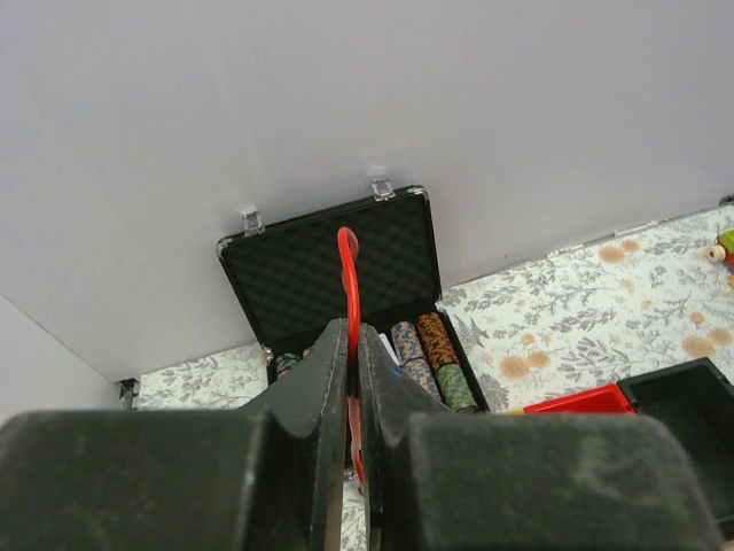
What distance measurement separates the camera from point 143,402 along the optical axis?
2.465 ft

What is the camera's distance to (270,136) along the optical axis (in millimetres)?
549

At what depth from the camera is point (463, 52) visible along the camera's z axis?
1.738 ft

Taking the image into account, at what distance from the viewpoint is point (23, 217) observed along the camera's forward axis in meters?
0.54

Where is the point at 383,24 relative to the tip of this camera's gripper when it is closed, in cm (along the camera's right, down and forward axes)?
(3.0, -29.8, 34.1)

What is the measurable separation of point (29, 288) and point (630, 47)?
0.86 metres

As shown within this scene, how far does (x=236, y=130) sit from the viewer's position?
20.98 inches

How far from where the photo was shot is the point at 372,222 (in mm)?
634

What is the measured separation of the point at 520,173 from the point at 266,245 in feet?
1.28

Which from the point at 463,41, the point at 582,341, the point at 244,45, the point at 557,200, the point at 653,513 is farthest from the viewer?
the point at 557,200

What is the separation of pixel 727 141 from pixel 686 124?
0.11m

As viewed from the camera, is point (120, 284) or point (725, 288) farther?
point (725, 288)

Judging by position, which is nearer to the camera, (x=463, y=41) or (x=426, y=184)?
(x=463, y=41)

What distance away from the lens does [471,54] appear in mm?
534

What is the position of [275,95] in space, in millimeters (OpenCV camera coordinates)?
(-95, -212, 516)

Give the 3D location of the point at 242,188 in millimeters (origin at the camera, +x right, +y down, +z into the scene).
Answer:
(-151, -119, 590)

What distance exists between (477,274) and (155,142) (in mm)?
557

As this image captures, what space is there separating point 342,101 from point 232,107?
129 millimetres

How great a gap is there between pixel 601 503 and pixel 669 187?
0.93 meters

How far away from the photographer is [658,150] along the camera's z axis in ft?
2.32

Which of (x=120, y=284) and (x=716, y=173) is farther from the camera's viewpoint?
(x=716, y=173)

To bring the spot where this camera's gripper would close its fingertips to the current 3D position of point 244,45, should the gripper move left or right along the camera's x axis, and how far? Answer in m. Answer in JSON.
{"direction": "left", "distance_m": 0.118}

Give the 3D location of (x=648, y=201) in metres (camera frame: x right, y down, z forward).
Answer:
(0.512, -0.138, 0.784)

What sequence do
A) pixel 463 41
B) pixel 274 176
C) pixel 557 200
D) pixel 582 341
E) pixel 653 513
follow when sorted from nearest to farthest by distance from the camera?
1. pixel 653 513
2. pixel 463 41
3. pixel 274 176
4. pixel 582 341
5. pixel 557 200

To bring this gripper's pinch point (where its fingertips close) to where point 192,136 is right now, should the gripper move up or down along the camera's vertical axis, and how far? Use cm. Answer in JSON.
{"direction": "up", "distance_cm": 18.6}

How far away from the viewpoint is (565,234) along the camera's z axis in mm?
796

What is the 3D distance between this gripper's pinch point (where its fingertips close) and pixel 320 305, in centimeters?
56.1
